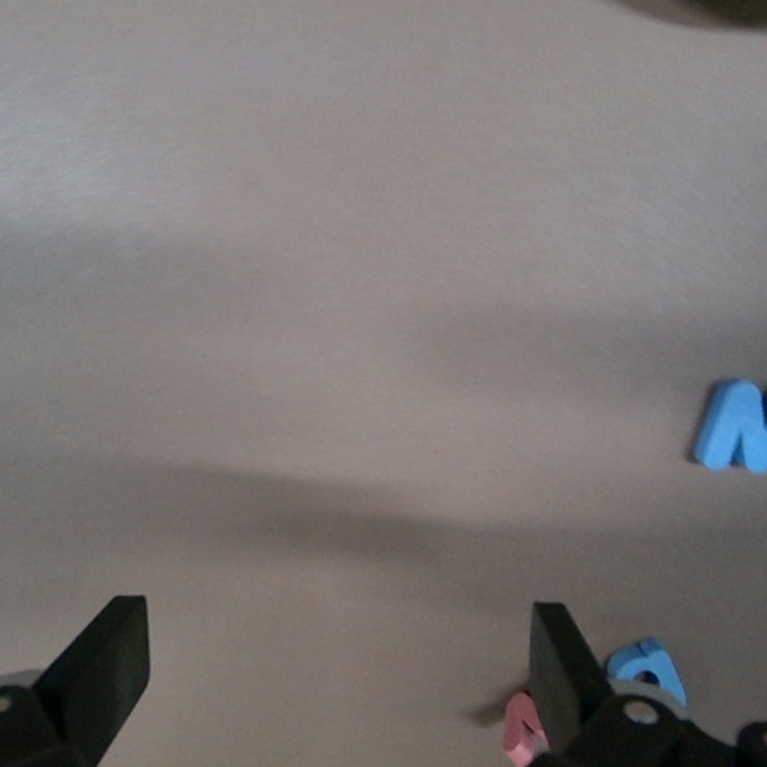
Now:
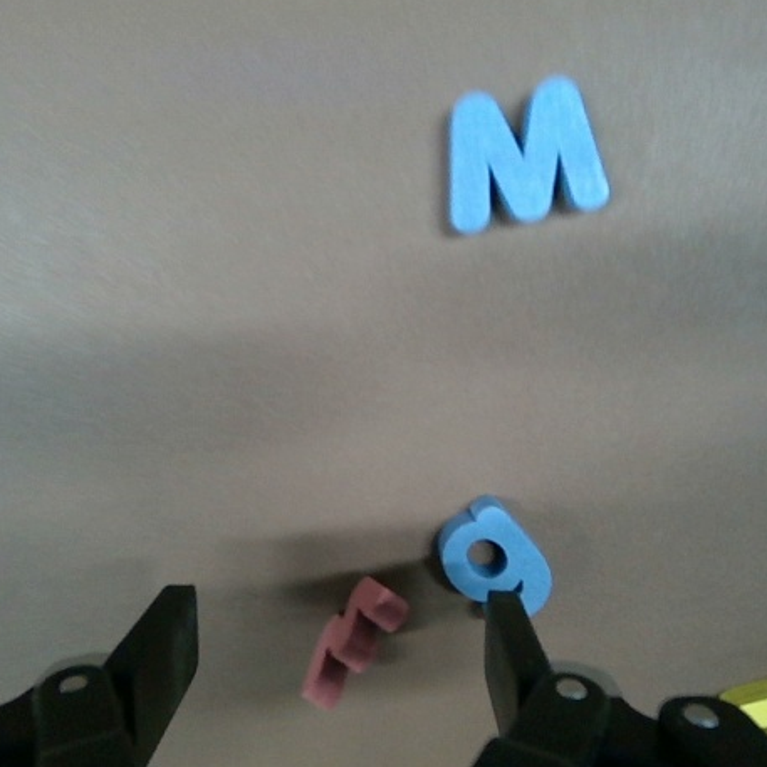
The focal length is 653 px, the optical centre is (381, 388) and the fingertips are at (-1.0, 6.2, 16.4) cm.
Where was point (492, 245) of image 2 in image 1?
[723, 479]
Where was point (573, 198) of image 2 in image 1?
out of view
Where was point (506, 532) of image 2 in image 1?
[664, 669]
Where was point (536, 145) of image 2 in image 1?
out of view
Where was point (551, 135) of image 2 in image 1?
out of view
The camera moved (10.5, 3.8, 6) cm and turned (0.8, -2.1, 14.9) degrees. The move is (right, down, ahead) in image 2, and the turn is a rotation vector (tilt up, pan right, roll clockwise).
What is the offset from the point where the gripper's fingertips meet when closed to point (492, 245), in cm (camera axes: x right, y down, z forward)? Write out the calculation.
In image 1: (723, 479)
Lens distortion: small
Corrected for the turn = (723, 479) rotated by (-0.8, 2.1, -14.9) degrees = (768, 394)
Parallax in x = 768 - 492 = 276 px
Pixels from centre = 768 - 381 = 387 px
Depth = (focal length · move right - pixels from centre · move ahead) / parallax = (653 · 10.5 - 387 · 6) / 276 = (6856.5 - 2322) / 276 = 4534.5 / 276 = 16.4 cm
Right of the camera = (x - centre x) · depth / focal length = (492 - 381) · 16.4 / 653 = 2.8 cm
Down from the camera = (y - centre y) · depth / focal length = (245 - 388) · 16.4 / 653 = -3.6 cm
From the fingertips = (right, down, depth) - fingertips = (2.8, -3.6, 16.4) - (-1.0, 6.2, 16.4) = (3.8, -9.8, 0.0) cm
Would the fingertips close on that exact spot? no
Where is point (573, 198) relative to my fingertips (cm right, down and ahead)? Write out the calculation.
In image 1: out of view, so can't triangulate
Depth ≈ 15.6 cm
Right of the camera = (x - centre x) · depth / focal length = (573 - 381) · 15.6 / 653 = 4.6 cm
Down from the camera = (y - centre y) · depth / focal length = (198 - 388) · 15.6 / 653 = -4.5 cm
From the fingertips = (right, down, depth) - fingertips = (4.6, -4.5, 15.6) - (-1.0, 6.2, 16.4) = (5.6, -10.7, -0.8) cm
Would the fingertips close on that exact spot? no
